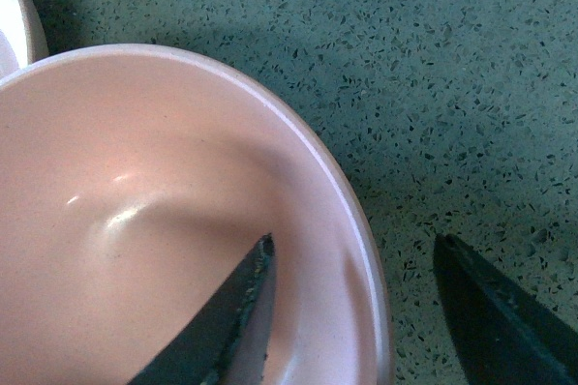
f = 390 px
claw tip to the bowl near [151, 162] distance (mm): 75
